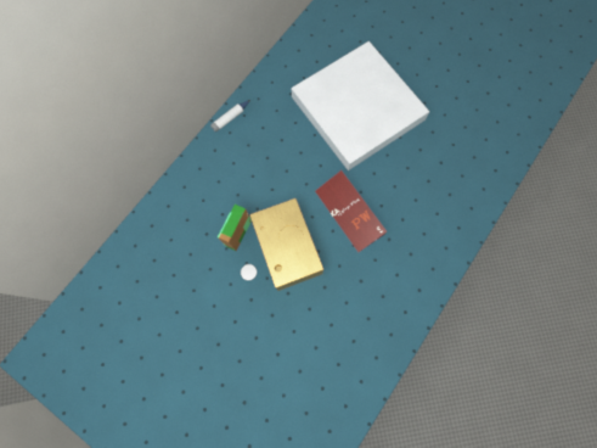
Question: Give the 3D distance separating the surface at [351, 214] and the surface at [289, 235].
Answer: ~0.12m

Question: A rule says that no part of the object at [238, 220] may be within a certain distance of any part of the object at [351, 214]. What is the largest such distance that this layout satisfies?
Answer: ~0.12m

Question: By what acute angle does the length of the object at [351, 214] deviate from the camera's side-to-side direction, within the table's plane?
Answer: ~57°

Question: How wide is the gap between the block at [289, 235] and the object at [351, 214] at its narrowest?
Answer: ~0.04m

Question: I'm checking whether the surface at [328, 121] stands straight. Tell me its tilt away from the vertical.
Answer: ~90°

